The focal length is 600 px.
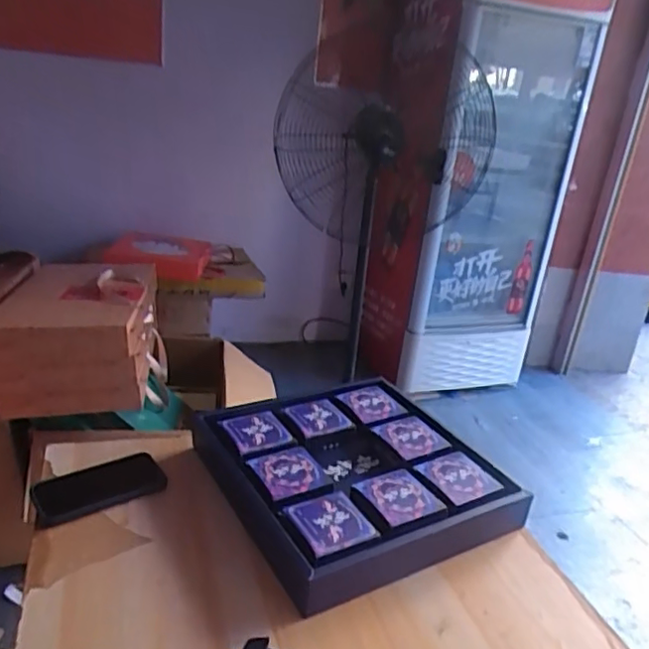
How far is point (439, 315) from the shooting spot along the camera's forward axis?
8.904 ft

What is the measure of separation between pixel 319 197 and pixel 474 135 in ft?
2.421

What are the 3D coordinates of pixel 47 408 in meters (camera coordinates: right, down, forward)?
(-0.608, 0.184, 1.319)

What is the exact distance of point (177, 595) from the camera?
0.663 meters

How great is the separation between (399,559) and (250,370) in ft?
4.567

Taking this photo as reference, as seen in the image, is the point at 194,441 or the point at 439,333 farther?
the point at 439,333

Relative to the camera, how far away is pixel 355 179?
198.0 cm

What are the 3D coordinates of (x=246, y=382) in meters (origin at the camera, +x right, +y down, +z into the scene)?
(-0.257, 0.192, 1.997)

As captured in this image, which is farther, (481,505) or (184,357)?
(184,357)

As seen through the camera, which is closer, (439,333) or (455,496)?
(455,496)

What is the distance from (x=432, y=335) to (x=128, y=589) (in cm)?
215.7

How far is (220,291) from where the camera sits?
2.425m

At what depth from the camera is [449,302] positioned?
2.724 meters

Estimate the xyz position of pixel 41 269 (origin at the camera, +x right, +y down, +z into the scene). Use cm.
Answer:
(-74.3, -14.5, 157.3)

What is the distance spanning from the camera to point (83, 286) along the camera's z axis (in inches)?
58.98

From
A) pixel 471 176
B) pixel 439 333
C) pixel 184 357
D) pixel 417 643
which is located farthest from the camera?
pixel 439 333

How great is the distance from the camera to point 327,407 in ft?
3.110

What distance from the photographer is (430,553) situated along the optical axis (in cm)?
72.7

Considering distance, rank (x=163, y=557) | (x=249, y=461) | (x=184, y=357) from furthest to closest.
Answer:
(x=184, y=357) > (x=249, y=461) > (x=163, y=557)

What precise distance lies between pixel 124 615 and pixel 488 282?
2.364m

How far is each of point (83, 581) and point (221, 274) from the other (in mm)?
1970

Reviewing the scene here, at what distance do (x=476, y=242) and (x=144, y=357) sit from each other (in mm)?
1814

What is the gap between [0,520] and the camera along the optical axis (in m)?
1.487
